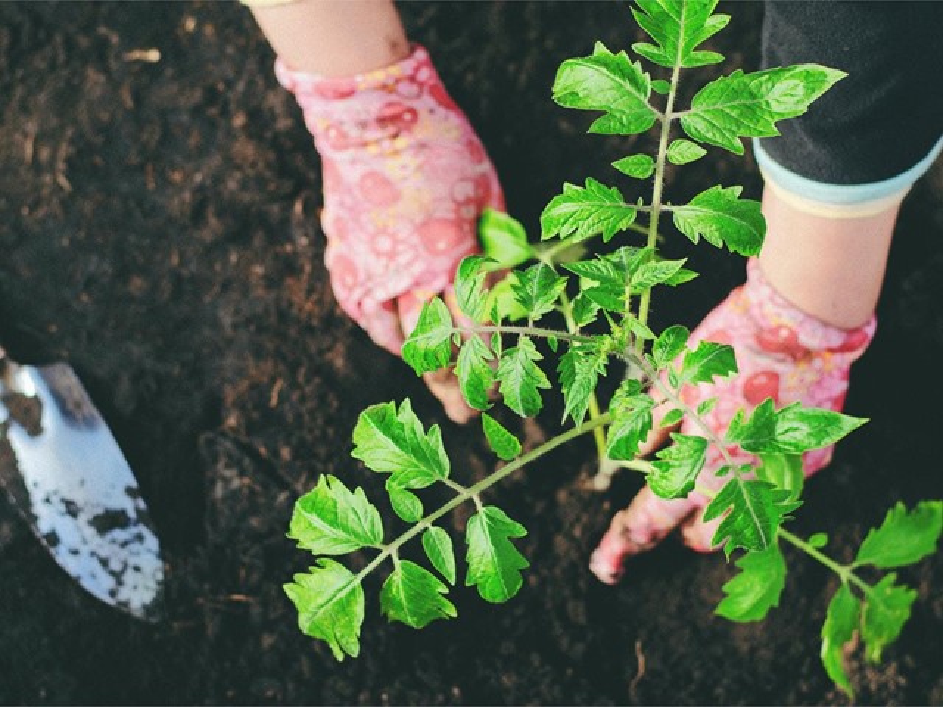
[request] depth check: the serrated green leaf at (753,103) vs the glove cuff at (372,103), which is farther
[reply] The glove cuff, by depth.
[request] How wide must the gripper open to fit around the gardening glove at (397,193)?
[reply] I'd say 96 mm.
[request] Judging by the image, how wide do you think the pink floral glove at (763,374) is?
[reply] 94 mm, roughly.
